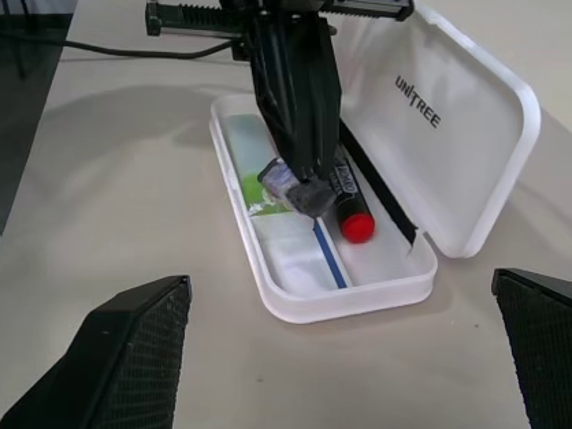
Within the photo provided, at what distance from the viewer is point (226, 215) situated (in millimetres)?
302

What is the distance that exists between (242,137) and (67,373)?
0.924 ft

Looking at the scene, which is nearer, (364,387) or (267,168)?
(364,387)

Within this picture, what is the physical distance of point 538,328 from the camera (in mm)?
85

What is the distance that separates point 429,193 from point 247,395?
13.7 cm

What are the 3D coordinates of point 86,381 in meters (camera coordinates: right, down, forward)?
(-0.024, 0.020, 0.065)

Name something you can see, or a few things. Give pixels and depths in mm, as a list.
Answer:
- red marker (351, 212): 278 mm
- mint-green marker (251, 186): 300 mm

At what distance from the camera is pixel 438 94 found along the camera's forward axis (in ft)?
0.852

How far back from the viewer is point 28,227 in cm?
28.5

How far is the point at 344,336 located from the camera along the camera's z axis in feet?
0.779

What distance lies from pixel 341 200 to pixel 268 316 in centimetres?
7.8

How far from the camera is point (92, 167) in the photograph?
1.084 ft

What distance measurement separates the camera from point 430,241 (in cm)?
28.5

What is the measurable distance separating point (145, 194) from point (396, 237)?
0.143 metres

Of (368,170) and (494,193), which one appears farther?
(368,170)

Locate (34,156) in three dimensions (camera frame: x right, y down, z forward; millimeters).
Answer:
(-154, -35, 336)

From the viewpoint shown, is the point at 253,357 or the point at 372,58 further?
the point at 372,58

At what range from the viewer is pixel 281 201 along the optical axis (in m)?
0.284
